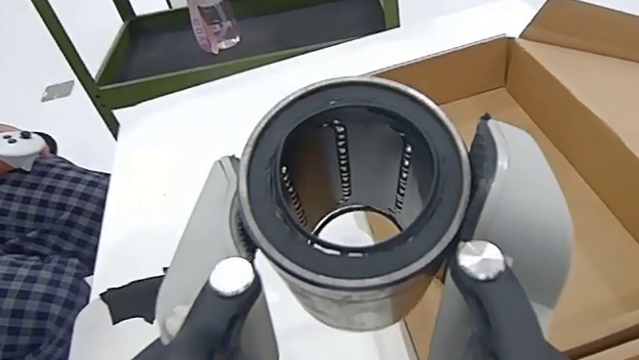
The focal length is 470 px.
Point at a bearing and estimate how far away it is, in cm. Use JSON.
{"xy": [359, 288], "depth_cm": 9.7}
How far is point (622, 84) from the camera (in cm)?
46.8
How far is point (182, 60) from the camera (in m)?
1.071
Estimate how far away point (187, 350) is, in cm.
7.5
